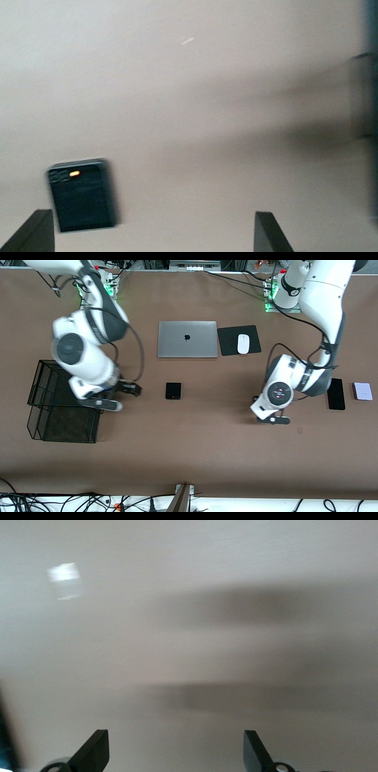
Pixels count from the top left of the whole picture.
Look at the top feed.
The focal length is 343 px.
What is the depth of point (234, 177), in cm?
39.1
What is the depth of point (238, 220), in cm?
40.0
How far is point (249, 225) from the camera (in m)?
0.40
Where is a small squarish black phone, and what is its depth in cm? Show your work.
Position in the image: (82, 196)
Edge pixels: (78, 161), (87, 229)
Apparent size = sqrt((87 - 78)^2 + (229 - 161)^2) = 69 px
Physical size: about 8.6 cm
Depth = focal length * physical size / apparent size = 343 * 8.6 / 69 = 42.8 cm
